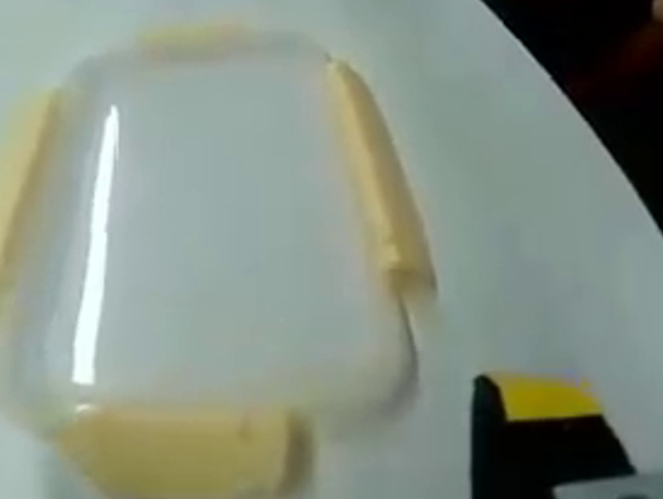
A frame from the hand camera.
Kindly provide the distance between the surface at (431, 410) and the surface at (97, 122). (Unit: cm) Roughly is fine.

20 centimeters

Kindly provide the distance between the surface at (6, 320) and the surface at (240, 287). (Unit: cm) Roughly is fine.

9 centimeters

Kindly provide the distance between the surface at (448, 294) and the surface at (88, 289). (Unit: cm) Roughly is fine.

13 centimeters

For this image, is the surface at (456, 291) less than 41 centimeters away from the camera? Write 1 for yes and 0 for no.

1

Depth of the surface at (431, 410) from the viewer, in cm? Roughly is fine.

15 centimeters

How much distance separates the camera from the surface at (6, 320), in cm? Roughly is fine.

16 centimeters

